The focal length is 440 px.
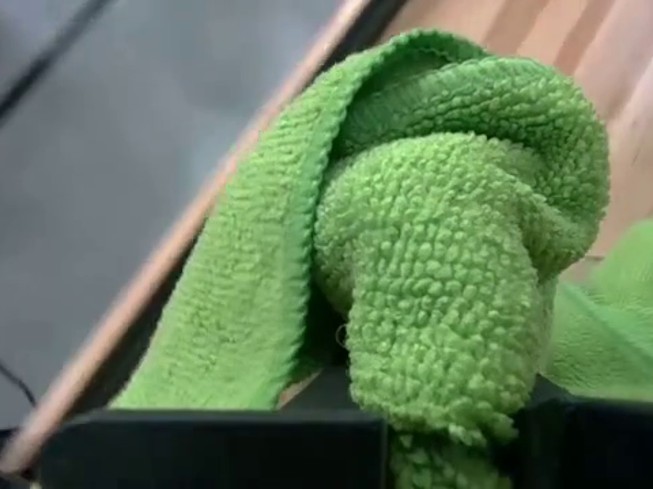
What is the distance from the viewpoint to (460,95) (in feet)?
0.26

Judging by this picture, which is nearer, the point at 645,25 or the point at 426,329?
the point at 426,329

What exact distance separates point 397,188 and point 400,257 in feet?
0.04

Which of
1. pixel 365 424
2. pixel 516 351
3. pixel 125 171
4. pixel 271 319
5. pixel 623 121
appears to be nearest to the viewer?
pixel 365 424

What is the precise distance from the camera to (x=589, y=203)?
7.9cm

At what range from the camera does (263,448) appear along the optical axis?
3.5 centimetres

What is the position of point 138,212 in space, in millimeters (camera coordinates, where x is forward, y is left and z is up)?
(1326, 539, 92)

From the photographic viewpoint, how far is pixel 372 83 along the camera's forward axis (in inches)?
3.35

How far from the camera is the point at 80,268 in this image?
130.9 cm

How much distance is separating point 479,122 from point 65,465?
7.5cm

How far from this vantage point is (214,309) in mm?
91

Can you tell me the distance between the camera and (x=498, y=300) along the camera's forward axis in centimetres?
6.1

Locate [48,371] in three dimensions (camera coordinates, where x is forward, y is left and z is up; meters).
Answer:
(1.245, 0.741, -0.341)

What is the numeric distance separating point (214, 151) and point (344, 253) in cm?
133.4

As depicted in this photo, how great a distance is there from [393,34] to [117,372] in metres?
0.32

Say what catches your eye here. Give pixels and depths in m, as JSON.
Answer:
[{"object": "green towel", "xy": [442, 428], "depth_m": 0.055}]

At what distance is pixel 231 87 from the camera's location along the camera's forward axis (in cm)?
138.5

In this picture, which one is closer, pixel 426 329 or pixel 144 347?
pixel 426 329
